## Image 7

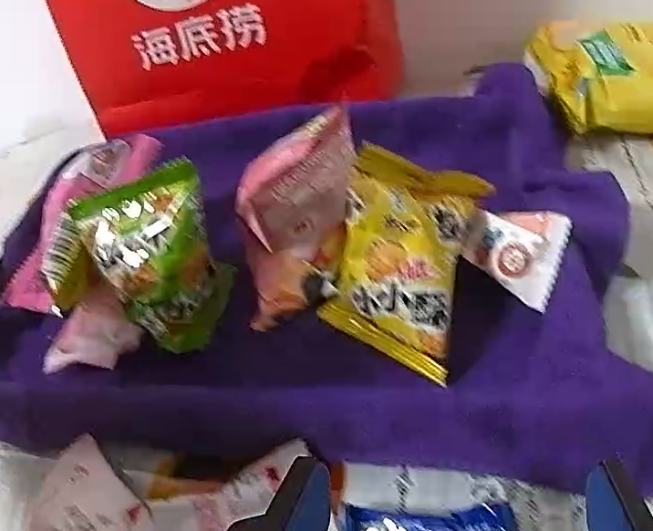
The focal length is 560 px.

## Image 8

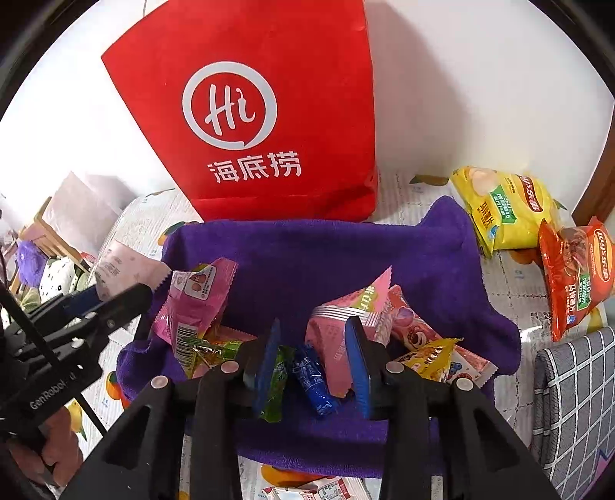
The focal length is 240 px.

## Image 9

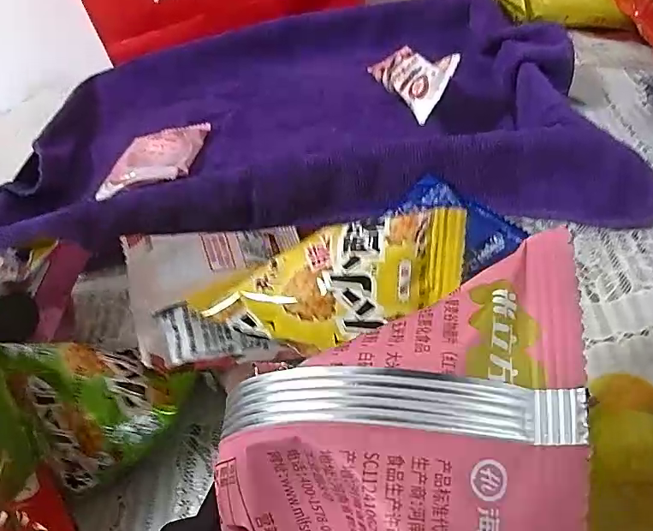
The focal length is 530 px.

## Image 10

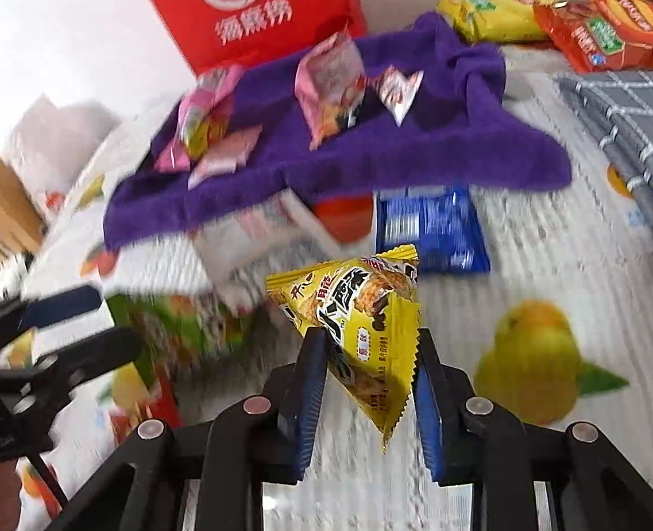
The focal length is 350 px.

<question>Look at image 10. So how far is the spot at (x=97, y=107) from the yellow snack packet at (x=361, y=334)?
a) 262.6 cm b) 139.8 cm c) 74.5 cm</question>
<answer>c)</answer>
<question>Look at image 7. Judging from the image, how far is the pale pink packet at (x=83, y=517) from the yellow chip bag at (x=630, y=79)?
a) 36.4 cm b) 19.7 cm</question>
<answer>a)</answer>
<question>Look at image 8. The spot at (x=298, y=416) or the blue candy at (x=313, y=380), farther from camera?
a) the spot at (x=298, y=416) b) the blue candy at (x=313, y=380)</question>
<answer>a)</answer>
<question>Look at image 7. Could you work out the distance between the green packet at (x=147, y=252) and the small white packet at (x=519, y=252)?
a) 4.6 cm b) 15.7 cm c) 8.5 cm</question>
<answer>b)</answer>
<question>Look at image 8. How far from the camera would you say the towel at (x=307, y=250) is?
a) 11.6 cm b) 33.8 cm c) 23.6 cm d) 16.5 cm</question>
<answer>c)</answer>
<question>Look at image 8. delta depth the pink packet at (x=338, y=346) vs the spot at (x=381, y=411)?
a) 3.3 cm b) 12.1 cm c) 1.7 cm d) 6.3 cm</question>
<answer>d)</answer>
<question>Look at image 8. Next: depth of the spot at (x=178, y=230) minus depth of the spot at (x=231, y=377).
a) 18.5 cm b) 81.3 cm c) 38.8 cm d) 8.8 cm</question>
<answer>a)</answer>
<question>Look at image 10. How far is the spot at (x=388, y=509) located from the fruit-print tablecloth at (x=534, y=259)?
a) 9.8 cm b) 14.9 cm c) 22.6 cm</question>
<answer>b)</answer>
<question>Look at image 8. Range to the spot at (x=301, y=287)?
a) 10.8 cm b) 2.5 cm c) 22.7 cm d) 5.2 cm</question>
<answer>c)</answer>
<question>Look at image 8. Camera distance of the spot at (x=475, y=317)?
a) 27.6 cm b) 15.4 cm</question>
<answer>b)</answer>
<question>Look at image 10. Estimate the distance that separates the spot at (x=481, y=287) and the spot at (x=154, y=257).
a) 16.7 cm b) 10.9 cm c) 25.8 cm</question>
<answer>c)</answer>
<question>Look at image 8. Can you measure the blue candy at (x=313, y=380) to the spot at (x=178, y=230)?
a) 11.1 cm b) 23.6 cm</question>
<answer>b)</answer>
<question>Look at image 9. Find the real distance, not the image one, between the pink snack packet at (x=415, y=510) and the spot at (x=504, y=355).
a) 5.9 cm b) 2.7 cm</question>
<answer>b)</answer>
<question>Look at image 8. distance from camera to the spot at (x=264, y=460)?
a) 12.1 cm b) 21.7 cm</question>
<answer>a)</answer>
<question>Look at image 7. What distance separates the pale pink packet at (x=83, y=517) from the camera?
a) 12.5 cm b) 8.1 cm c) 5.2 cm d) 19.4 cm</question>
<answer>d)</answer>
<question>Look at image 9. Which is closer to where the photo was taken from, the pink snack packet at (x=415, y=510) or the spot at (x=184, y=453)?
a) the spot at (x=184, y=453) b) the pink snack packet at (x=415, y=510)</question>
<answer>b)</answer>
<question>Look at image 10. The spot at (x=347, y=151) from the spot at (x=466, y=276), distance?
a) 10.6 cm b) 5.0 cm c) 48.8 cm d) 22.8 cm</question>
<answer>a)</answer>
